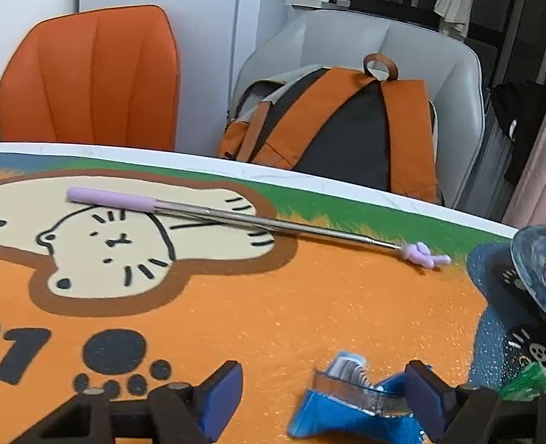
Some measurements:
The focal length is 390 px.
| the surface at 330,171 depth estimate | 0.553 m. |
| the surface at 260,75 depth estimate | 0.709 m. |
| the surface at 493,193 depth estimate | 1.502 m. |
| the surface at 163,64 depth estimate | 0.812 m. |
